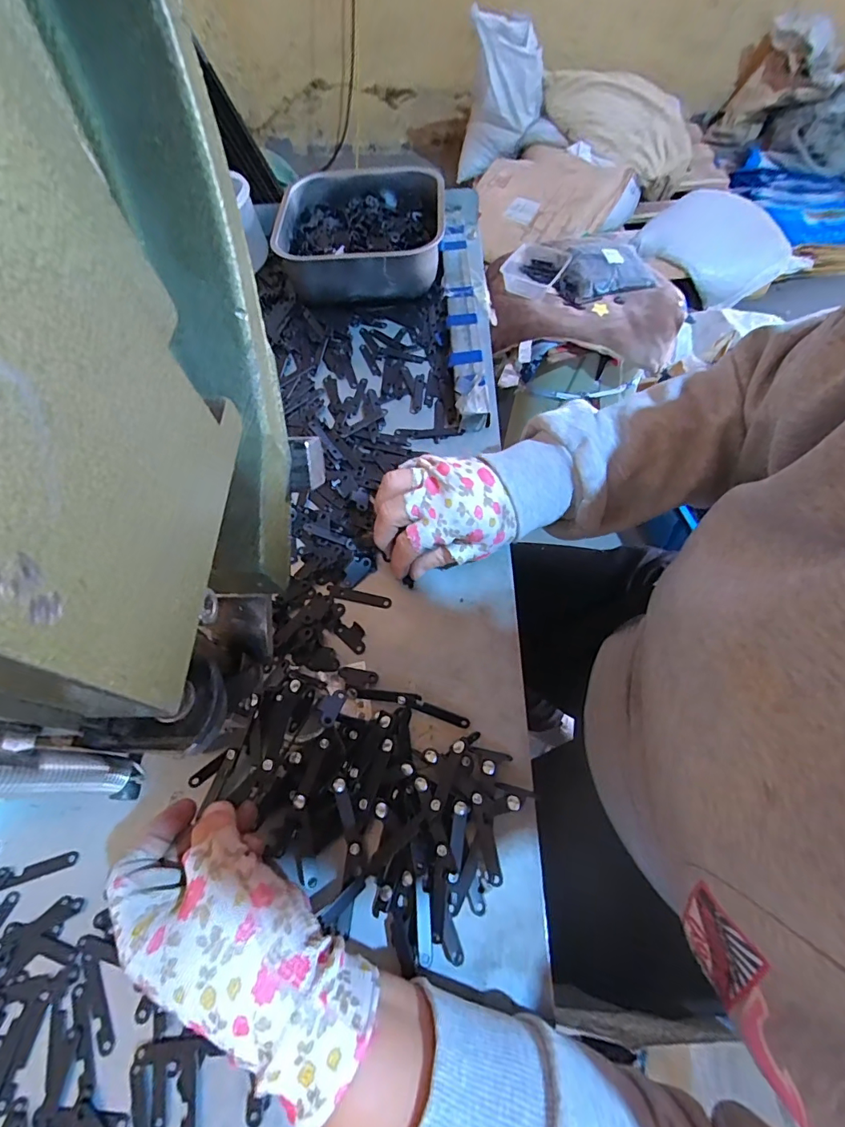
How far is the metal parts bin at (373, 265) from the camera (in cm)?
54.4
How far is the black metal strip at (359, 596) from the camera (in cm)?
37.7
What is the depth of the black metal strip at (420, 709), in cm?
33.1
